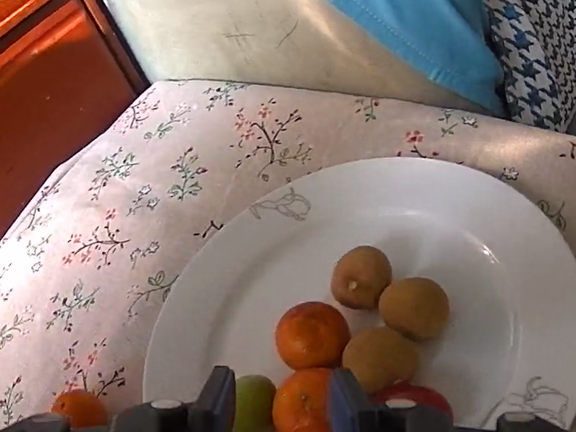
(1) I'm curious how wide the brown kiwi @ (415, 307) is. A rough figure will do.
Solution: 29 mm
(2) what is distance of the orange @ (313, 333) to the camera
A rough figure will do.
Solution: 223 mm
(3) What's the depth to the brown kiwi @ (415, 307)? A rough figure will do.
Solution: 216 mm
